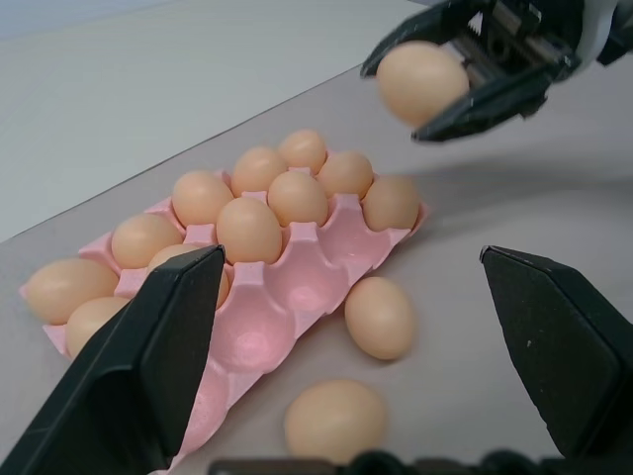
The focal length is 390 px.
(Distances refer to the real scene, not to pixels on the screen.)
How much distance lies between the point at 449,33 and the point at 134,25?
1.741 feet

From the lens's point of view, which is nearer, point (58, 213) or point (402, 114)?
point (402, 114)

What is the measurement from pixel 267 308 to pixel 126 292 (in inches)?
2.87

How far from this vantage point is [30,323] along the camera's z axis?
0.218 m

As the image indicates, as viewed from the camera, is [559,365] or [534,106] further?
[534,106]

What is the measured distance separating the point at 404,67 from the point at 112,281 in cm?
18.4

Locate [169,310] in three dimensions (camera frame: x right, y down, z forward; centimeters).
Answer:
(-2.6, 1.2, 6.8)

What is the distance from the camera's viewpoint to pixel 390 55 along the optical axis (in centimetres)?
18.9

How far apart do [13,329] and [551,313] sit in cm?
25.9

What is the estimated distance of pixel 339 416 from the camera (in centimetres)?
16.7

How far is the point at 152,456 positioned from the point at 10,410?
0.574ft

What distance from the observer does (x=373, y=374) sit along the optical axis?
216 millimetres

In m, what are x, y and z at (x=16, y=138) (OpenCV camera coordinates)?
(-0.269, -0.092, 0.344)

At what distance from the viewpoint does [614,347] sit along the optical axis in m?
0.060

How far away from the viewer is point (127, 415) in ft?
0.202

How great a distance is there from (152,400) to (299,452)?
122mm

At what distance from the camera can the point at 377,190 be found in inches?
10.45

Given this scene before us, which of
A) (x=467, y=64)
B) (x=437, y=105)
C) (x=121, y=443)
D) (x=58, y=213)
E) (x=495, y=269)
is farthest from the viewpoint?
(x=58, y=213)

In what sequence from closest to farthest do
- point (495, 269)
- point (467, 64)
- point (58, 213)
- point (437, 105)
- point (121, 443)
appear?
point (121, 443) < point (495, 269) < point (437, 105) < point (467, 64) < point (58, 213)

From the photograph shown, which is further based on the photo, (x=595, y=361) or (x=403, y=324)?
(x=403, y=324)

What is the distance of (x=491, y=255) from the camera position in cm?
10.0

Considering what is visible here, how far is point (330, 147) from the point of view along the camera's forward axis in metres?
0.364

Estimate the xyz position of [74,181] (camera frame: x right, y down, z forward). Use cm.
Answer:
(-19.0, -4.7, 30.3)
